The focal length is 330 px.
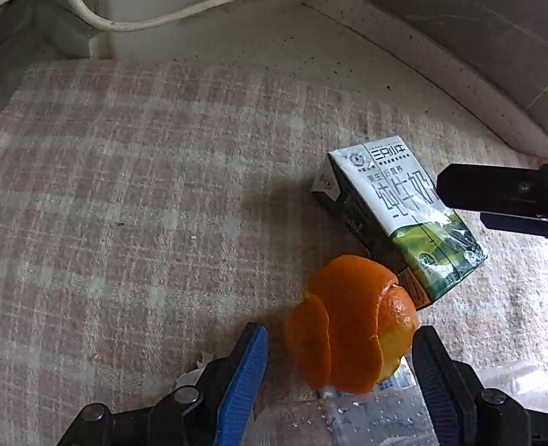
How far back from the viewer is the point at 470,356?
7.13 inches

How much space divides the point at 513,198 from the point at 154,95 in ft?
0.825

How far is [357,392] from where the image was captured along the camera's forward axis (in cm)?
12.5

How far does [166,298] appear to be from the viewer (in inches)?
6.92

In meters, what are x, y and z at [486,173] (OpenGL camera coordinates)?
(0.081, 0.021, -0.108)

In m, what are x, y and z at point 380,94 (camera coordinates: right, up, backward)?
(0.105, 0.135, -0.313)

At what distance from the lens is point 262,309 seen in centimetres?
18.2

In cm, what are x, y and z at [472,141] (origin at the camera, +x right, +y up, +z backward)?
(20.0, 8.9, -29.1)

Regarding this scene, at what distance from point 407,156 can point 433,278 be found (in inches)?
3.48

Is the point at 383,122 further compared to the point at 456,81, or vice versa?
the point at 456,81

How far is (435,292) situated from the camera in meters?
0.157

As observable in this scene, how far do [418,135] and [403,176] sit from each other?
10.3 cm

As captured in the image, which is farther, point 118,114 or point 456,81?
point 456,81

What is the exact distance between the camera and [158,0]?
227 mm

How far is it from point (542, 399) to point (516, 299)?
0.086m

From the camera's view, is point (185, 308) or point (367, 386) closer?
point (367, 386)

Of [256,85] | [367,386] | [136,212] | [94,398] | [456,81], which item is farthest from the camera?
[456,81]

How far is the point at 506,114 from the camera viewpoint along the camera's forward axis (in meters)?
0.308

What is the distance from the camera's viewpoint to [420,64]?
13.66 inches

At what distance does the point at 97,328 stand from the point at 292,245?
128mm

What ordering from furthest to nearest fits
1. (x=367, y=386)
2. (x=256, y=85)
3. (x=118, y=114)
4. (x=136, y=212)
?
(x=256, y=85), (x=118, y=114), (x=136, y=212), (x=367, y=386)

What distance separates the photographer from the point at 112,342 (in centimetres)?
15.8

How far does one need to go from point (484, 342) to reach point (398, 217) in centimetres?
11.6
